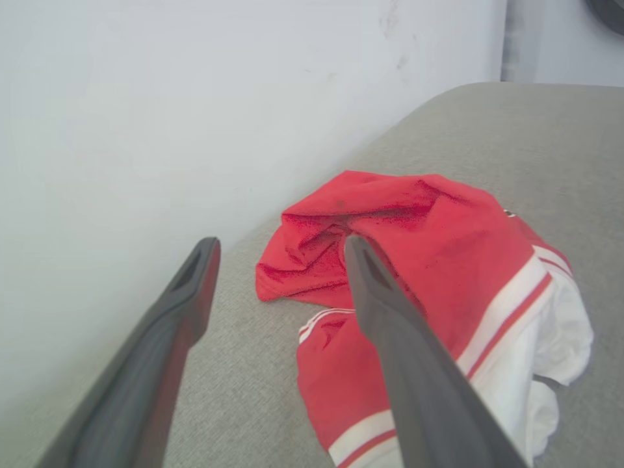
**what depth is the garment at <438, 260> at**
6.5 inches.

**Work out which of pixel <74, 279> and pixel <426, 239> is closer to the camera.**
Pixel <426, 239>.

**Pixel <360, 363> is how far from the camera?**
7.1 inches.

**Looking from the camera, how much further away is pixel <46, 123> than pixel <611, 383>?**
5.5 inches.

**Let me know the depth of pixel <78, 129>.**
13.2 inches.

